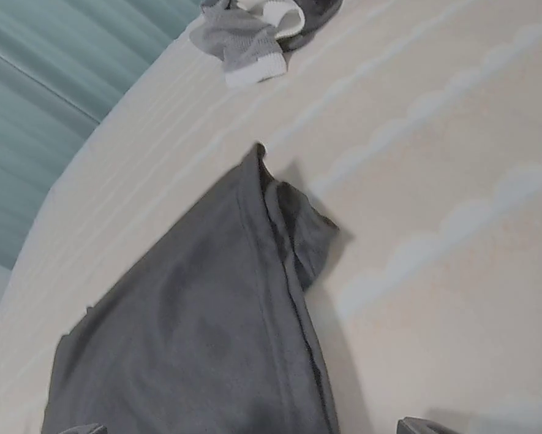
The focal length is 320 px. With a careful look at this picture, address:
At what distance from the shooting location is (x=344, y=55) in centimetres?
26.4

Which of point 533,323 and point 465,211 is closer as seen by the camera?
point 533,323

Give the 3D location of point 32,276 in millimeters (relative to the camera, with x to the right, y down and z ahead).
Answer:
(-618, 134, 682)

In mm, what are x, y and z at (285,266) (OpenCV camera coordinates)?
(7, 24, 151)

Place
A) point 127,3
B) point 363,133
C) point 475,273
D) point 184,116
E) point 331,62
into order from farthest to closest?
point 127,3, point 184,116, point 331,62, point 363,133, point 475,273

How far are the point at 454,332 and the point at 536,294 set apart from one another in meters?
0.034

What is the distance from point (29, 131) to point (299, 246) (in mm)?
1986

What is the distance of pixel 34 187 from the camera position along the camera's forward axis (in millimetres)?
1737

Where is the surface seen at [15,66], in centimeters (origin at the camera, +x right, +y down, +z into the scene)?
(-124.8, -81.4, 125.8)

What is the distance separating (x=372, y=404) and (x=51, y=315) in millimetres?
498

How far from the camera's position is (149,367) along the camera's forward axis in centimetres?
17.5

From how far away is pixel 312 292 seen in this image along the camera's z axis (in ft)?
0.512

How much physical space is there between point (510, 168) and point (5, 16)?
1899 millimetres

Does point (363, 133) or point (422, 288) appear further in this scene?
point (363, 133)

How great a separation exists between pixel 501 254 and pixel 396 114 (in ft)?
0.355

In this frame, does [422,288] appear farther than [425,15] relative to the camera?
No

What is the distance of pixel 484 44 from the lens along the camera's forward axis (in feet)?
0.567

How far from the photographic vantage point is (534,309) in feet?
0.300

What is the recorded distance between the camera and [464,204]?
0.431ft

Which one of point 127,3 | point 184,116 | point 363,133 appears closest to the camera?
point 363,133

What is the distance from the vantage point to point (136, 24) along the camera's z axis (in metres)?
1.324

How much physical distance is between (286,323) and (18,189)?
2.277 m

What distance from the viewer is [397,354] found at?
0.373 feet
